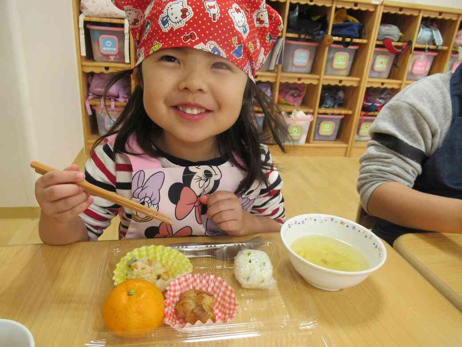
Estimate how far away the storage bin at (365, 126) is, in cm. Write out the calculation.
Opposite edges: (368, 115), (360, 141)
Actual size ~ 27.8 cm
Size in the image = sqrt((368 - 360)**2 + (141 - 115)**2) = 27 px
Focal length ~ 320 px
Distance from the camera = focal length * actual size / size in the image = 320 * 27.8 / 27 = 329.5 cm
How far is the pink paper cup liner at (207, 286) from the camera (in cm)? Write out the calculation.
Opposite edges: (164, 302), (237, 302)
Actual size ~ 12.9 cm
Size in the image = 237 - 164 = 73 px
Distance from the camera = focal length * actual size / size in the image = 320 * 12.9 / 73 = 56.5 cm
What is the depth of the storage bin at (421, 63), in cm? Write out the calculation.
Opposite edges: (423, 51), (415, 80)
Actual size ~ 30.2 cm
Size in the image = sqrt((423 - 415)**2 + (80 - 51)**2) = 30 px
Distance from the camera = focal length * actual size / size in the image = 320 * 30.2 / 30 = 322.1 cm
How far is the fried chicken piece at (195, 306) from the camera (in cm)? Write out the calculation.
Opposite edges: (175, 306), (214, 306)
Actual size ~ 6.4 cm
Size in the image = 214 - 175 = 39 px
Distance from the camera = focal length * actual size / size in the image = 320 * 6.4 / 39 = 52.5 cm
